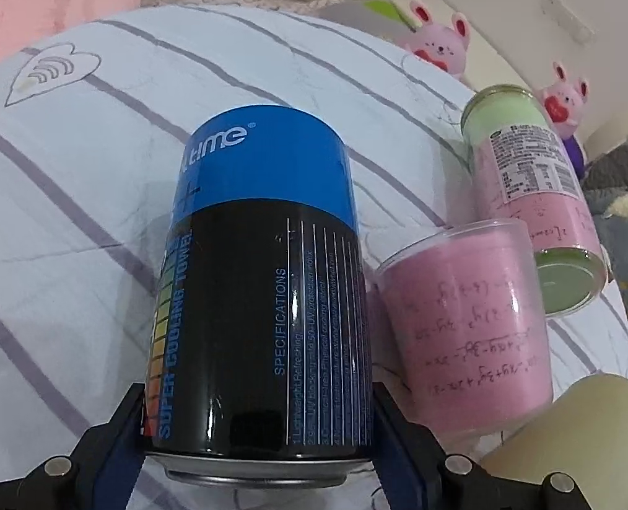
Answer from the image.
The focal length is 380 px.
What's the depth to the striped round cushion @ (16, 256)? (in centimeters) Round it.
about 12 centimeters

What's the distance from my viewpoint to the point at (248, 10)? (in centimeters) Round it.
about 27 centimeters

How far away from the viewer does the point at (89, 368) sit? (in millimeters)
about 114 millimeters

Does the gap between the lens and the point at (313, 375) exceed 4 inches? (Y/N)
N

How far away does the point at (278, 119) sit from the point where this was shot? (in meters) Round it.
about 0.12 meters

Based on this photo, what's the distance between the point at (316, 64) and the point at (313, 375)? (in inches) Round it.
about 9 inches

